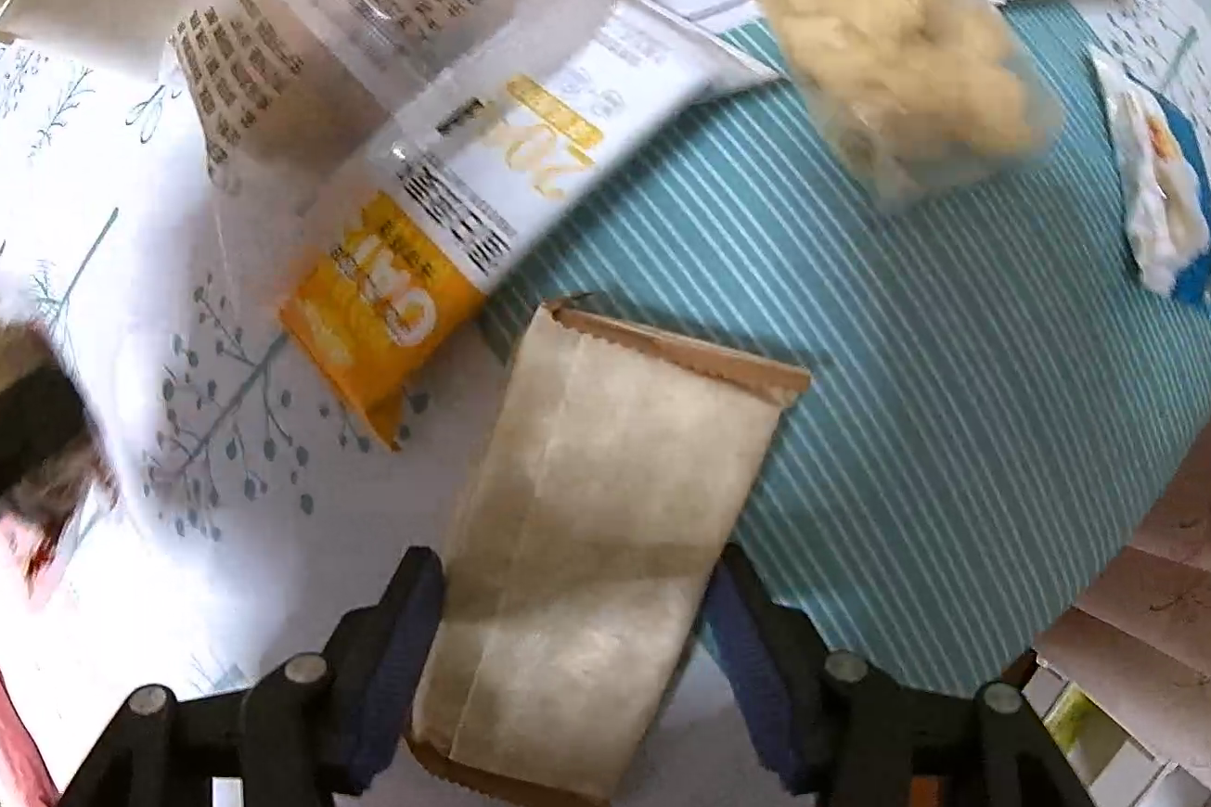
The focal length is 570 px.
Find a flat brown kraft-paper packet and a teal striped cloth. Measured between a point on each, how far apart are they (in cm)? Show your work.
Flat brown kraft-paper packet: at (599, 559), depth ≈ 9.7 cm
Teal striped cloth: at (943, 346), depth ≈ 9.9 cm
Difference in the image plane ≈ 8.2 cm
Depth difference = 9.9 − 9.7 = 0.2 cm
Distance = √(difference in the image plane² + depth difference²) = √(8.2² + 0.2²) = 8.2 cm
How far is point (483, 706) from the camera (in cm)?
10.3
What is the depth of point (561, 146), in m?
0.088
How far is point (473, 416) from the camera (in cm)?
11.4
